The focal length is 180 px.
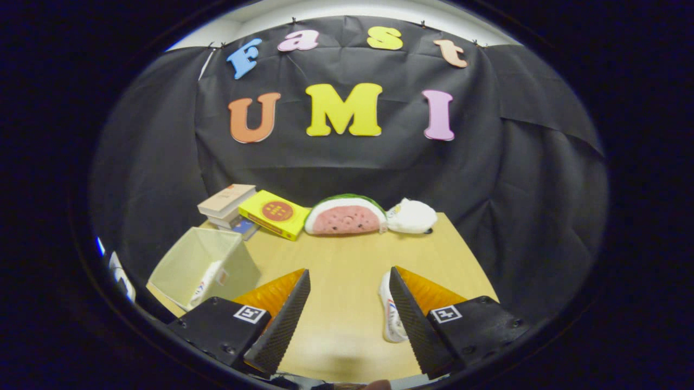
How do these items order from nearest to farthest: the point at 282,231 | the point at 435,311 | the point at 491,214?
1. the point at 435,311
2. the point at 282,231
3. the point at 491,214

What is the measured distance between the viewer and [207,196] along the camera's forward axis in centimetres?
85.0

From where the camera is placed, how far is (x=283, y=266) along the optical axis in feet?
1.496

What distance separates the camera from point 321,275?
0.430 meters

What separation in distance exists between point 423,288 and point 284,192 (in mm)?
873

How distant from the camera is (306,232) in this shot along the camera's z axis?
0.638 meters

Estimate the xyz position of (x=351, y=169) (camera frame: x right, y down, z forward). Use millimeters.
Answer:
(-5, -161, 822)

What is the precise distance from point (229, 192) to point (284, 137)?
0.399m

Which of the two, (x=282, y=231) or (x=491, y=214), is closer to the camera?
(x=282, y=231)

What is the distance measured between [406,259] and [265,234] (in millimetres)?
523

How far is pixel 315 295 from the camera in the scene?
36.2 cm

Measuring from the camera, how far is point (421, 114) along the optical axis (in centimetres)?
68.8

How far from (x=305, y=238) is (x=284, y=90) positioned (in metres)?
0.805

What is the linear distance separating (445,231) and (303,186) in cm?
70.3

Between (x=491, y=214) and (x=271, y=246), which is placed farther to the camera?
(x=491, y=214)

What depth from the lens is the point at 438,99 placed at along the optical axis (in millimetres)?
636

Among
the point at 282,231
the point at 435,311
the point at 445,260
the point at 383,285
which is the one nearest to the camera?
the point at 435,311

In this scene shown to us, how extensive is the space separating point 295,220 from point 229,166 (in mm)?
604

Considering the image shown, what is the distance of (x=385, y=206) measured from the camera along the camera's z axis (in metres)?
0.899

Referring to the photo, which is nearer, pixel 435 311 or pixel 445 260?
pixel 435 311

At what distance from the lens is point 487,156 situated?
0.699 m

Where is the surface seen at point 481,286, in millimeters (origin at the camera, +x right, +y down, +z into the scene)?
(370, 290, 328)

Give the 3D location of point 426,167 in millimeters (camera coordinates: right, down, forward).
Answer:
(372, -181, 801)
